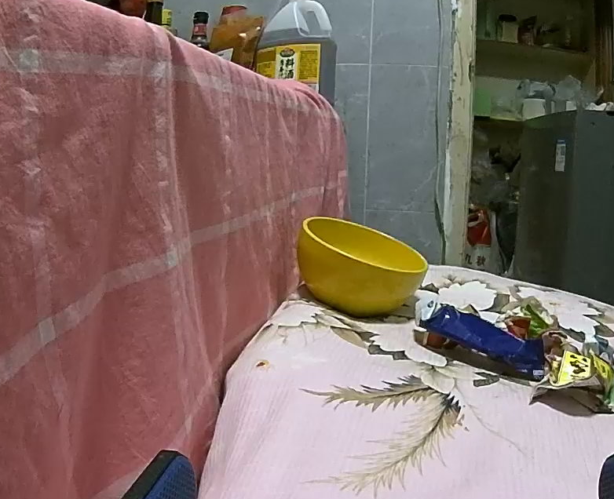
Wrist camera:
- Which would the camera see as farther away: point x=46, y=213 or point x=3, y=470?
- Point x=46, y=213.
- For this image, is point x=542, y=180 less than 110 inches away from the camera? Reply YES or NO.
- YES.
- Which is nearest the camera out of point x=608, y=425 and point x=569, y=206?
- Point x=608, y=425.
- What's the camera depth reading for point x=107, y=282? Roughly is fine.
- ~9 inches.
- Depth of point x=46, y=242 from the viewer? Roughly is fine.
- ~7 inches.
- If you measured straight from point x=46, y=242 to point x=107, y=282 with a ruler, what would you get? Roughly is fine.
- ~2 inches.
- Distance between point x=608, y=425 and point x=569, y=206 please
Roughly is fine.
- ~43 inches.
